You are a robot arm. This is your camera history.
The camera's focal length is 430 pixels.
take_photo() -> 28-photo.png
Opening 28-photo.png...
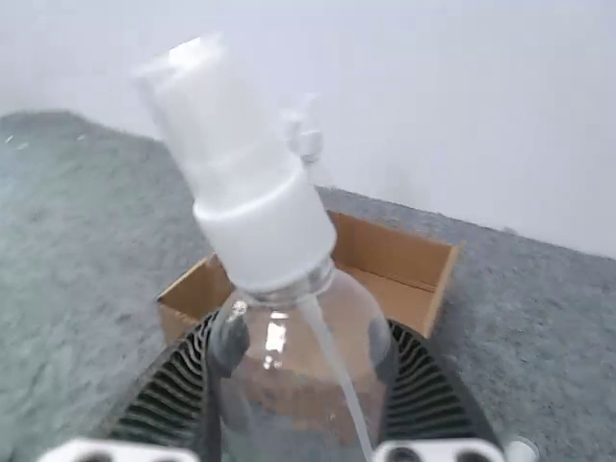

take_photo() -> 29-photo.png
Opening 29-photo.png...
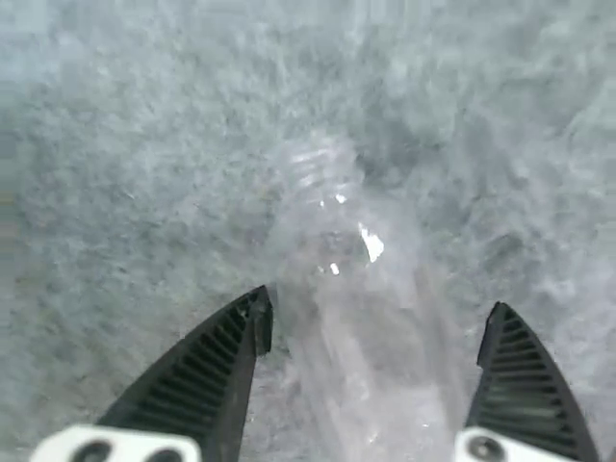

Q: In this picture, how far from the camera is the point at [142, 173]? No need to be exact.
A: 5 inches
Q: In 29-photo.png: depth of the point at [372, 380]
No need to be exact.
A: 6 inches
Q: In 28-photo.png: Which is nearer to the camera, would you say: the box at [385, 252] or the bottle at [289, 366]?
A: The bottle
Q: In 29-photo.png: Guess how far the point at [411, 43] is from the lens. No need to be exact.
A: 5 inches
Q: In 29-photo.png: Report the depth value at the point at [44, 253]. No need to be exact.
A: 5 inches
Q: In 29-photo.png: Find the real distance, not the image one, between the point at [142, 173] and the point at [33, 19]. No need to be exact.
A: 2 inches
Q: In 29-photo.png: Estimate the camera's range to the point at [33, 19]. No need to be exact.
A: 5 inches
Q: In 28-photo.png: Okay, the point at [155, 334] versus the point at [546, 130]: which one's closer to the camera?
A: The point at [155, 334]
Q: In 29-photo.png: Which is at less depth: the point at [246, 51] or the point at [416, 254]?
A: The point at [246, 51]
